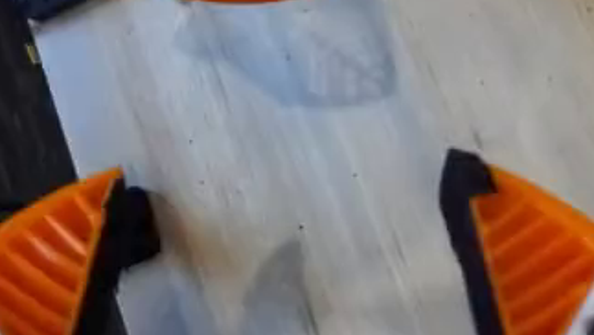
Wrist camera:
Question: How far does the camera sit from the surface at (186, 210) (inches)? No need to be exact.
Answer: approximately 16 inches

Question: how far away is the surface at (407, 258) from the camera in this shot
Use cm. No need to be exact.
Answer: approximately 38 centimeters

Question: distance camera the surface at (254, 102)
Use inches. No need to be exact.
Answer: approximately 16 inches

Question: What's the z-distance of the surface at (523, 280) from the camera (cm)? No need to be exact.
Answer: approximately 14 centimeters

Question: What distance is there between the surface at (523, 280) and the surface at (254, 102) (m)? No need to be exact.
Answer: approximately 0.29 meters

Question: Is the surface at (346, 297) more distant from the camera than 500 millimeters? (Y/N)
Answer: N

